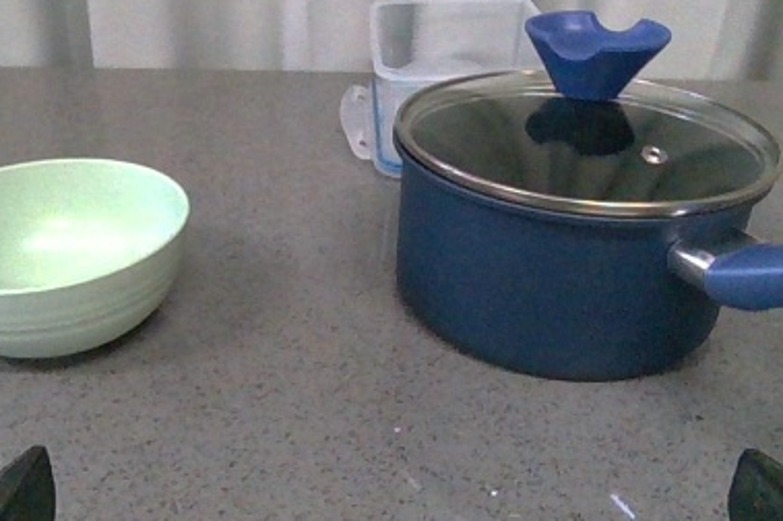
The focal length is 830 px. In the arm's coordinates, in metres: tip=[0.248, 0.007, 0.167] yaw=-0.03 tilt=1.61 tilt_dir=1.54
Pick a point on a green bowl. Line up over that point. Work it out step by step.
Green bowl: at (34, 259)
Where the gripper would land: below the picture
Error right in the picture ≈ -0.153 m
Error up in the picture ≈ 0.301 m
Picture right, in the arm's axes = (cos(yaw), sin(yaw)) = (cos(-0.03), sin(-0.03)) = (1.000, -0.030)
Picture up, in the arm's axes = (-sin(yaw), cos(yaw)) = (0.030, 1.000)
Move = error right × picture right + error up × picture up = -0.153 × (1.000, -0.030) + 0.301 × (0.030, 1.000) = (-0.144, 0.306) m
Target = tip + move = (0.248, 0.007) + (-0.144, 0.306) = (0.104, 0.313) m
Length of the move = √((-0.144)² + 0.306²) = 0.338 m
Lined up to begin with (within 0.02 m)? 0.338 ≥ 0.02, so no
